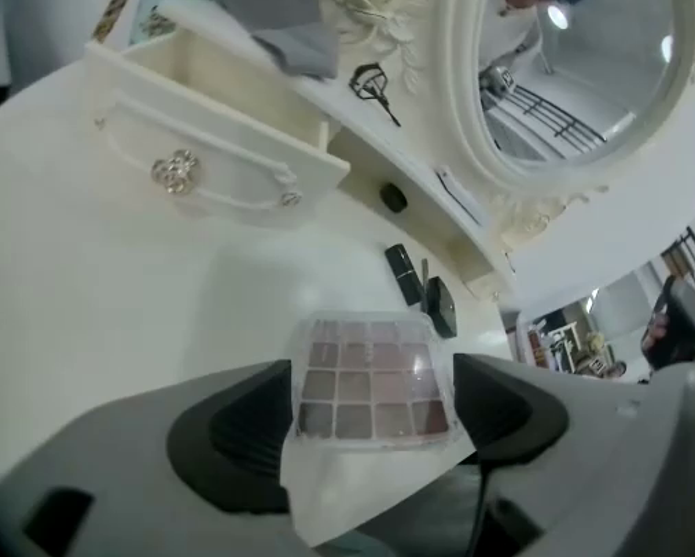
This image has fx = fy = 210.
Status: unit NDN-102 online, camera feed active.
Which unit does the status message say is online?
NDN-102
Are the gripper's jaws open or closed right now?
Partly open, around an object
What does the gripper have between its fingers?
A clear palette of makeup-like colour squares
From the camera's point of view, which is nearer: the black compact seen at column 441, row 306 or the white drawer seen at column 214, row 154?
The white drawer
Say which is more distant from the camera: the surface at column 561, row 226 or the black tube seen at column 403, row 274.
The surface at column 561, row 226
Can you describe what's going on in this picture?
A gripper is working over a white vanity table with an ornate oval mirror and an open drawer with a decorative knob. Several small black items and other beauty things are scattered around the table and its ledge. Part of a room shows in the background at the right.
